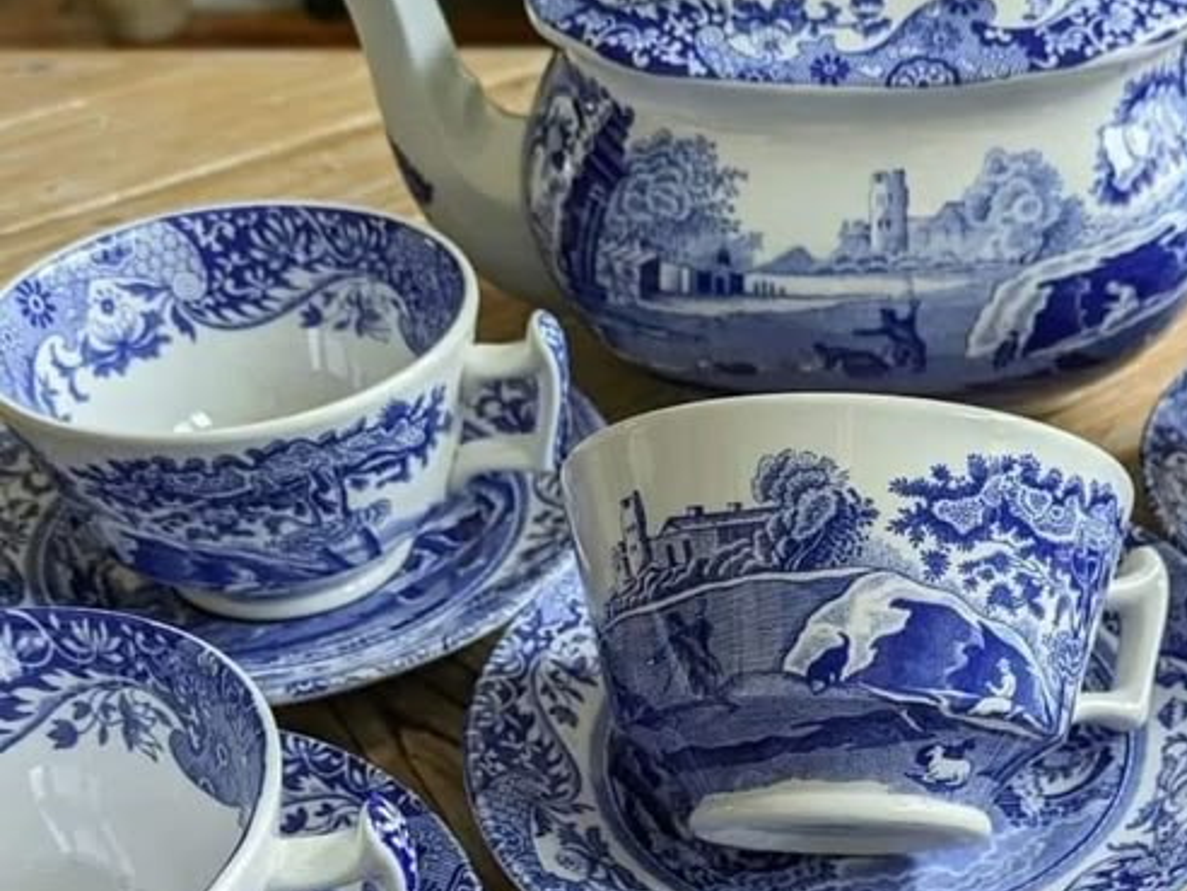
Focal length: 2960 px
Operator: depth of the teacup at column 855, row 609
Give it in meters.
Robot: 0.528 meters
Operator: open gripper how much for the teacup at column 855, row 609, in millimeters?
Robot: 104 millimeters
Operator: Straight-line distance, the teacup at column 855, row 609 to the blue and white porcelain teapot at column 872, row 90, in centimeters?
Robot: 12.2 centimeters
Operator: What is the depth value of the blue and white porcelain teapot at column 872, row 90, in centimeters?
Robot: 59.3 centimeters
